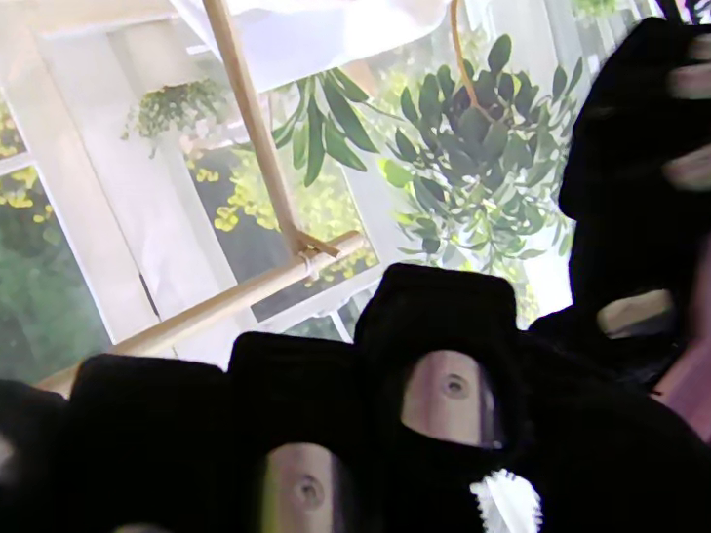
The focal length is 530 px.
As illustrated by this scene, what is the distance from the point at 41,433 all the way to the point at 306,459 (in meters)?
0.038

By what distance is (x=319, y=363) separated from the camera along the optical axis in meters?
0.091

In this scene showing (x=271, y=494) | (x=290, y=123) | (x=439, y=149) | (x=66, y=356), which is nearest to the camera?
(x=271, y=494)

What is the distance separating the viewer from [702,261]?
0.149 m

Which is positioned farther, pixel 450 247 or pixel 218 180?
pixel 450 247

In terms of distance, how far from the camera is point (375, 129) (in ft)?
2.075

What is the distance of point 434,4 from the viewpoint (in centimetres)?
65.9

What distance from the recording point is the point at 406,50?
65.1 centimetres

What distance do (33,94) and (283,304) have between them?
0.296 meters

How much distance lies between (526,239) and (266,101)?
15.19 inches

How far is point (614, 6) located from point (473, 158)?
0.294m

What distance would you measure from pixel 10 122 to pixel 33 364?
20.7 centimetres

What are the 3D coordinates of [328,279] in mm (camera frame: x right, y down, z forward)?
(-31, 14, 573)

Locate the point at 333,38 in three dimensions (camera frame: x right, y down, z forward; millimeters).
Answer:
(-28, -252, 604)

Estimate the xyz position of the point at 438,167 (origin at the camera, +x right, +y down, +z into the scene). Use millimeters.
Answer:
(94, -119, 675)

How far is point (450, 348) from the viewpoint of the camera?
92 mm

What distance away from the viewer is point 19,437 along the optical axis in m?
0.065

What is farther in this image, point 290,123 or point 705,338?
point 290,123

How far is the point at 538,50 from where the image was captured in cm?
72.5

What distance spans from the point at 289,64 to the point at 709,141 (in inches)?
19.16

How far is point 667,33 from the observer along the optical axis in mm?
164

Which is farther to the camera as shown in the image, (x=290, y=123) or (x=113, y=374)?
(x=290, y=123)

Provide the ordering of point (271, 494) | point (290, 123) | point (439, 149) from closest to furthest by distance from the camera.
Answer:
point (271, 494) < point (290, 123) < point (439, 149)
